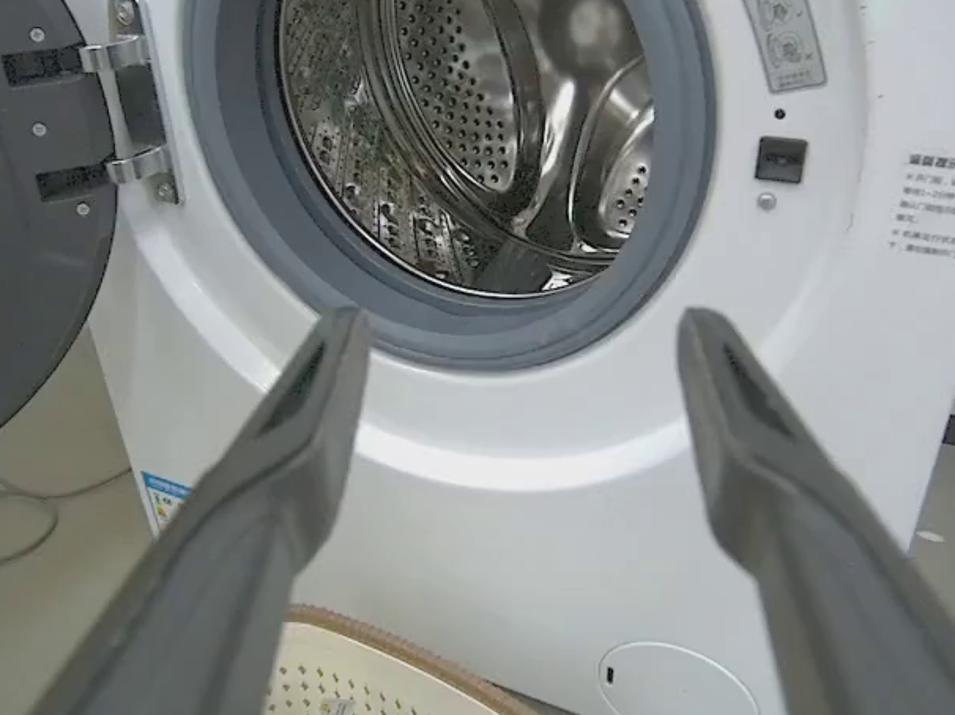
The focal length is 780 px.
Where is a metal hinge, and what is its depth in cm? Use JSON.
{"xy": [115, 60], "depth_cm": 49.4}
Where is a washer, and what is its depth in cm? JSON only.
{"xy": [494, 37], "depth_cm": 80.0}
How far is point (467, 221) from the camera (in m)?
0.866
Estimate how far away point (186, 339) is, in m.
0.589
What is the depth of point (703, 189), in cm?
40.3
